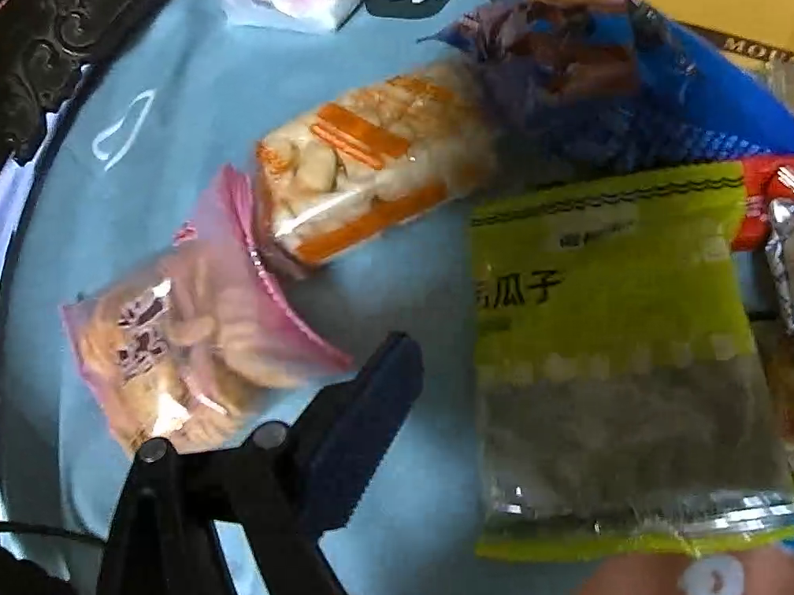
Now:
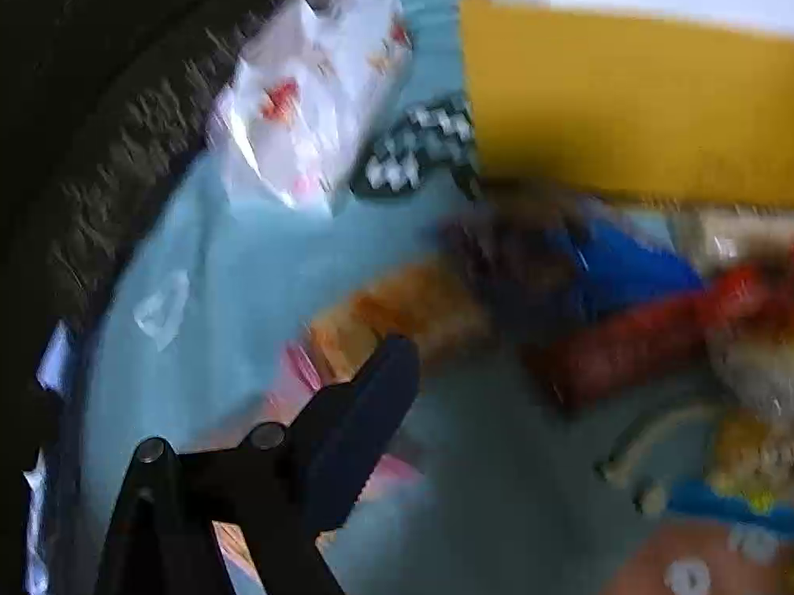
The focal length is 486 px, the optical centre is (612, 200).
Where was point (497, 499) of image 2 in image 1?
[459, 418]
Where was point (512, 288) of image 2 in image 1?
[530, 94]
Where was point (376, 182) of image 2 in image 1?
out of view
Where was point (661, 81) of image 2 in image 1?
out of view
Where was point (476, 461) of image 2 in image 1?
[442, 357]
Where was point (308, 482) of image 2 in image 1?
on the gripper
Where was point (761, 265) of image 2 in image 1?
out of view
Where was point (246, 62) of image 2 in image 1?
out of view
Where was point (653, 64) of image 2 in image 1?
out of view
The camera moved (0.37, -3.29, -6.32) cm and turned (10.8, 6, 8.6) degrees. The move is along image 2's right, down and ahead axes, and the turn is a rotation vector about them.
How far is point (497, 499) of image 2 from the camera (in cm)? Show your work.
Match in image 1: (459, 418)
Lens distortion: too large to triangulate
Depth ≈ 16.4 cm
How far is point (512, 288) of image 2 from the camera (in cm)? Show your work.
Match in image 1: (530, 94)
Lens distortion: small
With the camera's turn undone = (530, 94) rotated by (-10.8, -6, -8.6) degrees = (471, 203)
Parallax in y = 203 - 288 = -85 px
Pixels from centre = 203 - 200 = 3 px
Depth = (focal length · move down - pixels from centre · move ahead) / parallax = (486 · (-3.29) - 3 · (-6.32)) / (-85) = (-1598.94 - (-18.96)) / (-85) = -1579.98 / (-85) = 18.6 cm
